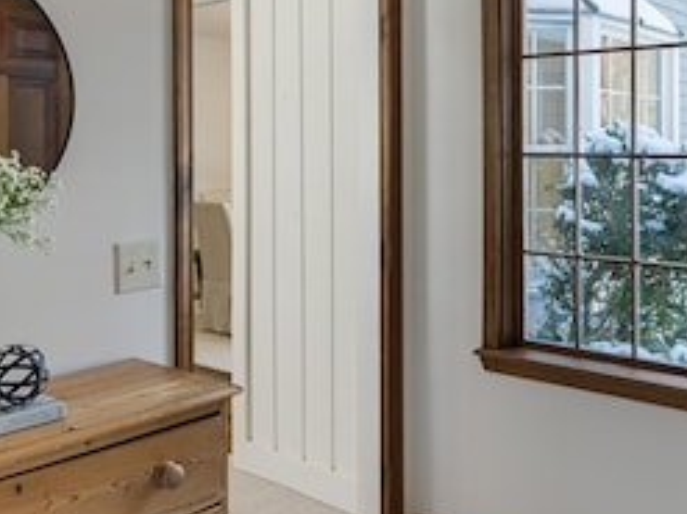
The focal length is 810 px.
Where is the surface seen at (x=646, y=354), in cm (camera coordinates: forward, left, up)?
(240, -95, -30)

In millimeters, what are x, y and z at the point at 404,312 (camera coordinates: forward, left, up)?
(2927, -240, -194)

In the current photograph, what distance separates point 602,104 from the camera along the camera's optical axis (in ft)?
8.05

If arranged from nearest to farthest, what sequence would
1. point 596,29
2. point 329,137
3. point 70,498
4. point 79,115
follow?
point 70,498, point 79,115, point 596,29, point 329,137

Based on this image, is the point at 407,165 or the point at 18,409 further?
the point at 407,165

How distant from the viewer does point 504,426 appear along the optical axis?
2724mm

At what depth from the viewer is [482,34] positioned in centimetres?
263

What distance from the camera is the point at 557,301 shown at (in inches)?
104

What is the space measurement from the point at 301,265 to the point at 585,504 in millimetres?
1481

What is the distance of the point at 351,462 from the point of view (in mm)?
3307

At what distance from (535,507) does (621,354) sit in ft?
1.99

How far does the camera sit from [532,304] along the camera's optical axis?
271 centimetres

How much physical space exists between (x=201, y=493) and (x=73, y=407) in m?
0.33

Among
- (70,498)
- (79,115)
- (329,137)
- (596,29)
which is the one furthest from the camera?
(329,137)

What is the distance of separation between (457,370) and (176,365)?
1.02 m

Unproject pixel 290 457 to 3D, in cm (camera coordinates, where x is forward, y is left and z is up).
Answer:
(357, 19, -84)

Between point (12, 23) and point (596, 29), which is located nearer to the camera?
point (12, 23)

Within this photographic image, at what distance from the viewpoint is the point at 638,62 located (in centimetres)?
235

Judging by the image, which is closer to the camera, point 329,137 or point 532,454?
point 532,454

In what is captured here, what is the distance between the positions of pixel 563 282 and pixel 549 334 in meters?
0.19

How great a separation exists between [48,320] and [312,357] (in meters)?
1.50

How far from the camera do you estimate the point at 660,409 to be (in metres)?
2.30

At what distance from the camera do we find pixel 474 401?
2810 millimetres
